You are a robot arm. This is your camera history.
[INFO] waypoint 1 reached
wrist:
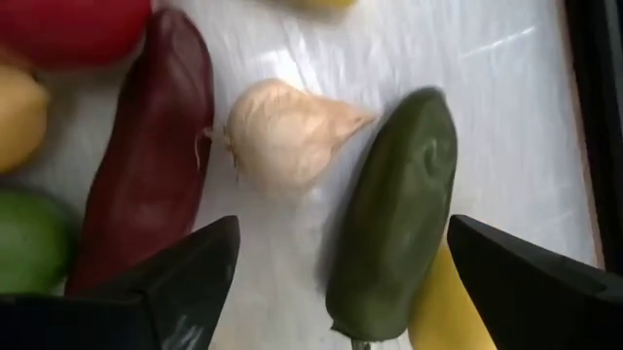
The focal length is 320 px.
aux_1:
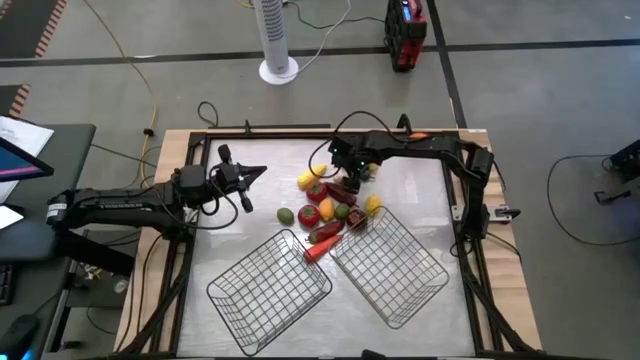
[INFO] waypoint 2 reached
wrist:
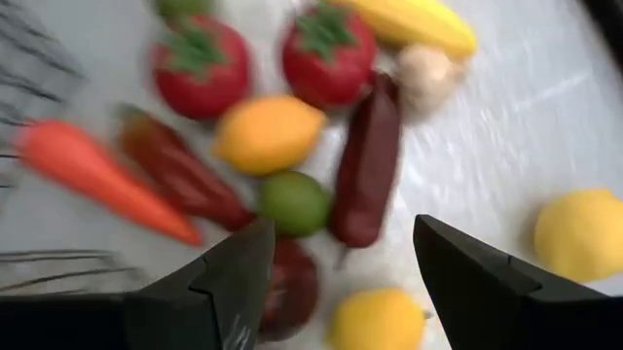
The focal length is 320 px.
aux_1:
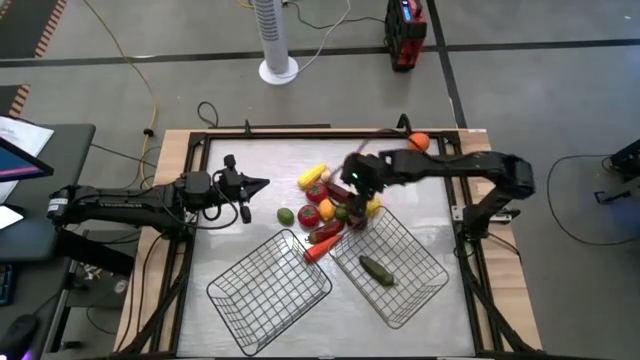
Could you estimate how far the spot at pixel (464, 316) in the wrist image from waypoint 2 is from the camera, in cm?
7.5 centimeters.

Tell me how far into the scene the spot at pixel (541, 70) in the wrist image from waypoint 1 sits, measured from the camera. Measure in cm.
Somewhere near 18.2 centimeters.

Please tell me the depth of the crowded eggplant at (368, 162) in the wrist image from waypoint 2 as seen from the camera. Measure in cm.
The crowded eggplant at (368, 162) in the wrist image from waypoint 2 sits about 21.4 centimeters away.

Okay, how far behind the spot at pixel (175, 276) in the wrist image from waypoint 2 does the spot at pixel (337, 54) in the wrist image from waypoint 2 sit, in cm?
My estimate is 13.3 centimeters.

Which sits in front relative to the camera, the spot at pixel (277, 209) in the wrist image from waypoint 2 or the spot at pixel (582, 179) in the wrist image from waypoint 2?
Pretty sure it's the spot at pixel (277, 209) in the wrist image from waypoint 2.

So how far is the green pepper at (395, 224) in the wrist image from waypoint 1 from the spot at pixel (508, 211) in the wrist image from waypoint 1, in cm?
About 9.1 centimeters.

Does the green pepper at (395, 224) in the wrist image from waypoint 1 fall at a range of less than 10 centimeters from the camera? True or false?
false

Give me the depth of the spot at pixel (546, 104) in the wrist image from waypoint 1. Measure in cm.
Roughly 18.5 centimeters from the viewpoint.

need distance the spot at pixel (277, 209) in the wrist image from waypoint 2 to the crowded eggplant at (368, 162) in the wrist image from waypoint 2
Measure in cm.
6.8 centimeters or so.

